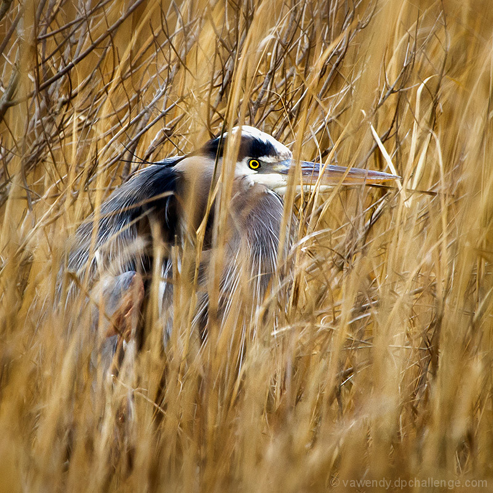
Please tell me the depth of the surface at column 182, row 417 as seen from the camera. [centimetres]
I'd estimate 91 cm.
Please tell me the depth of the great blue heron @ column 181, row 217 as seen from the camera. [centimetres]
I'd estimate 115 cm.
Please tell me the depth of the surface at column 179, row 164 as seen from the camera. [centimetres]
I'd estimate 117 cm.
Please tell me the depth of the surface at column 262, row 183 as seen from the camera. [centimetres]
I'd estimate 122 cm.
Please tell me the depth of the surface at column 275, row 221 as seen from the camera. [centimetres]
I'd estimate 124 cm.
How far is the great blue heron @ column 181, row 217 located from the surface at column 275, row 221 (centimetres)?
Approximately 15 cm.
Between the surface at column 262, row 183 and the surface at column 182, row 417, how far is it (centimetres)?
They're about 41 cm apart.
